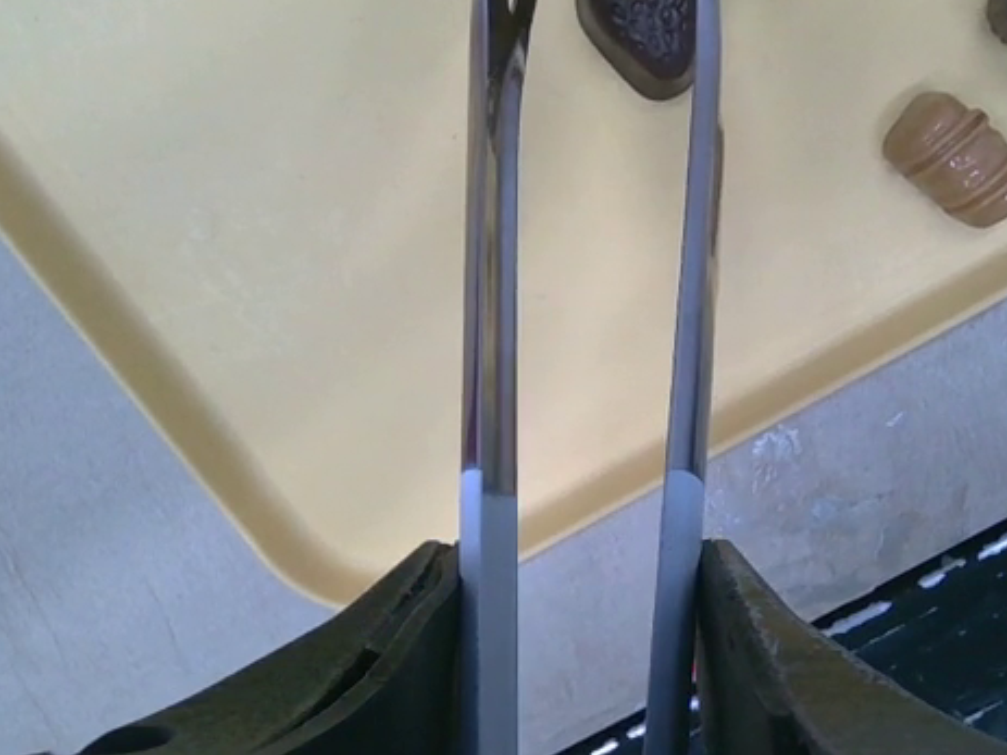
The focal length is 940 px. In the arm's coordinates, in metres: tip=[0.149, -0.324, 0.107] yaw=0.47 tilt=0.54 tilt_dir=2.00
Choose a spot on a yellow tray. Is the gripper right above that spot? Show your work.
Yellow tray: at (159, 46)
Going straight down, the gripper lands at: (590, 397)
Offset right in the picture ≈ -0.095 m
Offset up in the picture ≈ 0.082 m
Picture right, in the arm's axes = (cos(yaw), sin(yaw)) = (cos(0.47), sin(0.47)) = (0.892, 0.453)
Picture up, in the arm's axes = (-sin(yaw), cos(yaw)) = (-0.453, 0.892)
Move = offset right × picture right + offset up × picture up = -0.095 × (0.892, 0.453) + 0.082 × (-0.453, 0.892) = (-0.122, 0.030) m
Target = tip + move = (0.149, -0.324) + (-0.122, 0.030) = (0.027, -0.294) m
Distance to move = √((-0.122)² + 0.030²) = 0.126 m
Lined up (within 0.02 m)? 0.126 ≥ 0.02, so no
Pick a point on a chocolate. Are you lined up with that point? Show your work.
Chocolate: at (947, 149)
Going straight down, the gripper lands at: (590, 397)
Offset right in the picture ≈ 0.079 m
Offset up in the picture ≈ 0.062 m
Picture right, in the arm's axes = (cos(yaw), sin(yaw)) = (cos(0.47), sin(0.47)) = (0.892, 0.453)
Picture up, in the arm's axes = (-sin(yaw), cos(yaw)) = (-0.453, 0.892)
Move = offset right × picture right + offset up × picture up = 0.079 × (0.892, 0.453) + 0.062 × (-0.453, 0.892) = (0.042, 0.091) m
Target = tip + move = (0.149, -0.324) + (0.042, 0.091) = (0.191, -0.233) m
Distance to move = √(0.042² + 0.091²) = 0.100 m
Lined up (within 0.02 m)? 0.100 ≥ 0.02, so no
